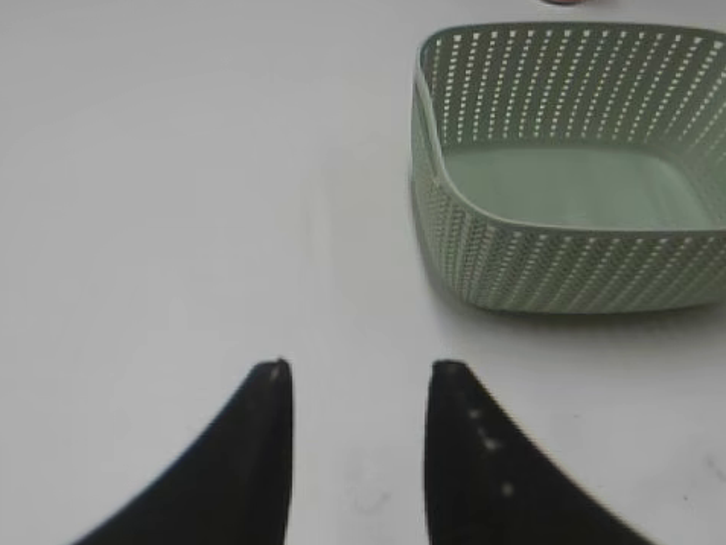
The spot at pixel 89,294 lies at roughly 40.1 cm from the camera.
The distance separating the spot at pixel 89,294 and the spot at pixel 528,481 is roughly 35.7 cm.
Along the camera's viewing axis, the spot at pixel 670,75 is 44.8 cm out.
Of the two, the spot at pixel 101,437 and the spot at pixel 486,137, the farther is the spot at pixel 486,137.
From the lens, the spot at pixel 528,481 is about 8.5 cm away.
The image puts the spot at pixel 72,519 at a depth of 33.1 cm.
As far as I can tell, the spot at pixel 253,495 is 8.4 cm from the camera.
